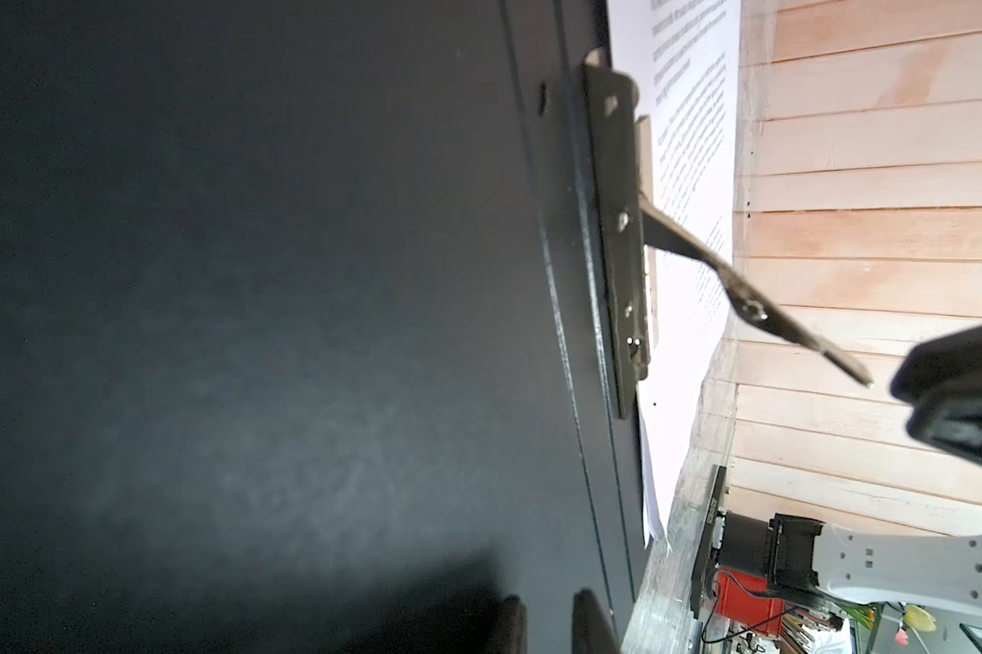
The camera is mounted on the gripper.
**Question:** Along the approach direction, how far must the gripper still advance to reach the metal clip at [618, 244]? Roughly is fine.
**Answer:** Looks like 4 centimetres.

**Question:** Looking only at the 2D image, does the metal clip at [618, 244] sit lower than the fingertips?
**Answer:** No.

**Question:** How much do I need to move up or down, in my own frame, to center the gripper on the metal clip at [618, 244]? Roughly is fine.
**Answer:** That's 6 centimetres up, gripper frame.

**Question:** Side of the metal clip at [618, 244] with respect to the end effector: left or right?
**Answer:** That's right.

